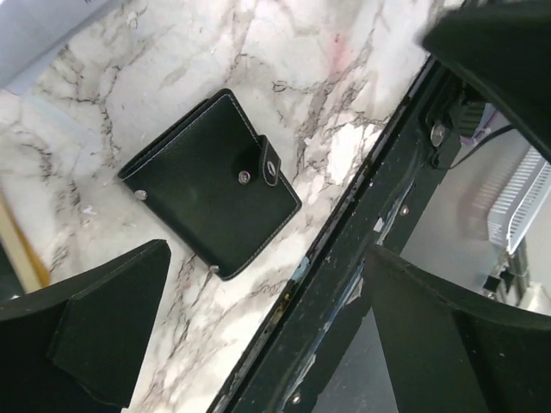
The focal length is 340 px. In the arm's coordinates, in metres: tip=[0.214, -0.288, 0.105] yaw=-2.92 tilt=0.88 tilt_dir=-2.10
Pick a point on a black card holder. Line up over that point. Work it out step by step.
Black card holder: pixel (209, 176)
Going straight down, the gripper lands at: (189, 216)
Gap right in the picture ≈ 0.014 m
Gap up in the picture ≈ 0.022 m
Picture right, in the arm's axes = (cos(yaw), sin(yaw)) = (cos(-2.92), sin(-2.92)) = (-0.976, -0.220)
Picture up, in the arm's axes = (-sin(yaw), cos(yaw)) = (0.220, -0.976)
Move = gap right · picture right + gap up · picture up = 0.014 · (-0.976, -0.220) + 0.022 · (0.220, -0.976) = (-0.009, -0.025) m
Goal = tip + move = (0.214, -0.288) + (-0.009, -0.025) = (0.205, -0.313) m
Distance to move = √((-0.009)² + (-0.025)²) = 0.027 m
Lined up before the move (within 0.02 m)? 0.027 ≥ 0.02, so no
